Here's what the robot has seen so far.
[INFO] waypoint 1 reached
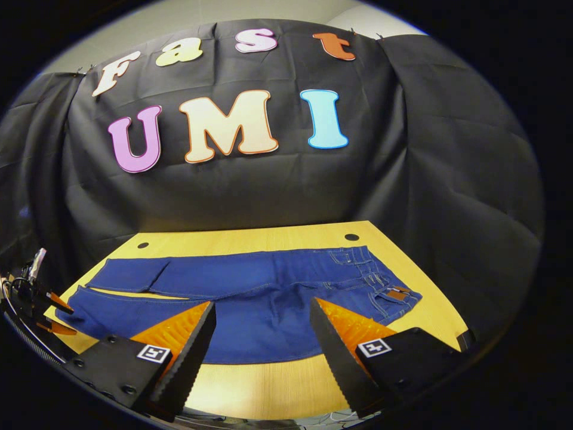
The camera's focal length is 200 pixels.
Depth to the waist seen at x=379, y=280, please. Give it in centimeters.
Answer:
Around 41.4 cm.
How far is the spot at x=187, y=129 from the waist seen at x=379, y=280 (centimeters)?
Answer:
Around 81.8 cm.
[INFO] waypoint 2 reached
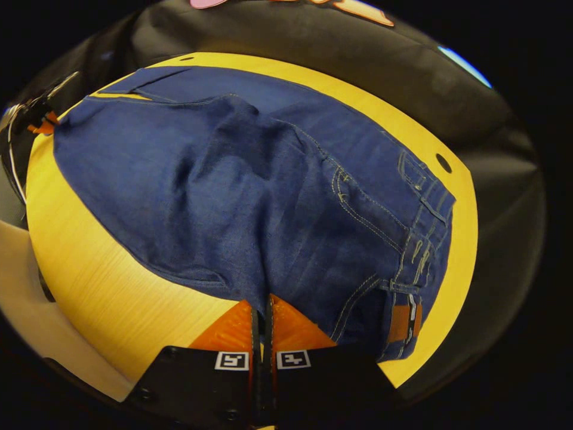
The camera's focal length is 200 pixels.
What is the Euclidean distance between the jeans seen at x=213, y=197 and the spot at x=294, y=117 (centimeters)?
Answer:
Around 16.0 cm.
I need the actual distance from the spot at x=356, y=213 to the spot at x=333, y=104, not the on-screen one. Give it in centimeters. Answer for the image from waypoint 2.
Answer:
Around 20.9 cm.
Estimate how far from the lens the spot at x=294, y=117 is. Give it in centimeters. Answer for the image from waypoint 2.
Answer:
Around 22.2 cm.
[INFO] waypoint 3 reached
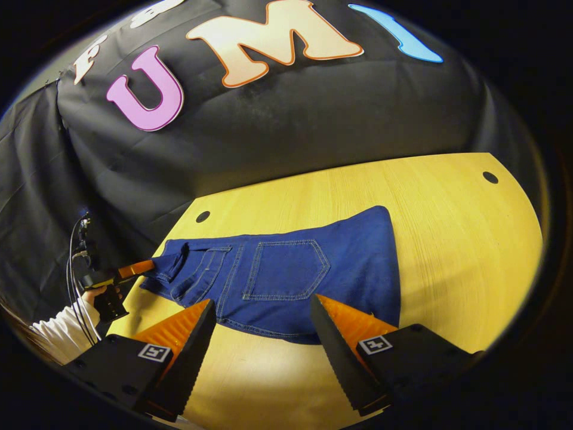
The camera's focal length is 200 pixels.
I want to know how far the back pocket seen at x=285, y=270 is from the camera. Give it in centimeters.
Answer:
Around 30.8 cm.
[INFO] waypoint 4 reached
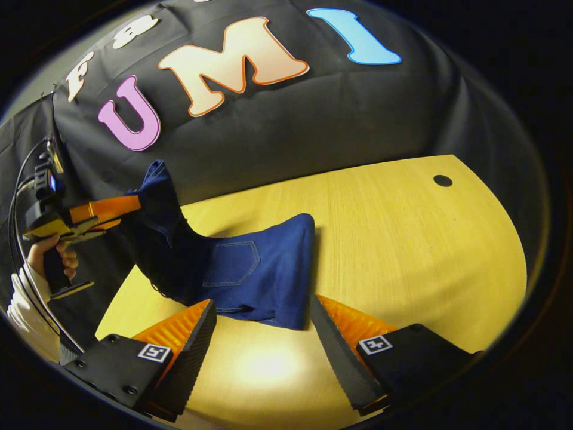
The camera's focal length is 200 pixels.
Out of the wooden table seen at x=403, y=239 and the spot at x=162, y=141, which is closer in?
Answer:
The wooden table seen at x=403, y=239.
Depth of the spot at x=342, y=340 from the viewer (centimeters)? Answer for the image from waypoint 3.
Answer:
Around 8.1 cm.
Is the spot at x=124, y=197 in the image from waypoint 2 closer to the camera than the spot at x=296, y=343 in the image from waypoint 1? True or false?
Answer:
True.
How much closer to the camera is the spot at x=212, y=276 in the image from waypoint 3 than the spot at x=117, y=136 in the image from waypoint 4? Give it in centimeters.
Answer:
15.7 cm.
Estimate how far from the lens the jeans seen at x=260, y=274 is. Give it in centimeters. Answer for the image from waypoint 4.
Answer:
Around 31.3 cm.
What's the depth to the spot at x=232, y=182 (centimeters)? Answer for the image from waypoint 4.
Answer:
Around 67.7 cm.
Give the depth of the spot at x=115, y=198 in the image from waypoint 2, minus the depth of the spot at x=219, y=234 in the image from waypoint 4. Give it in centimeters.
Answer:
-39.6 cm.
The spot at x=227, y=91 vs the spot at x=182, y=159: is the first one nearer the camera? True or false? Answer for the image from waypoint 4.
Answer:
True.
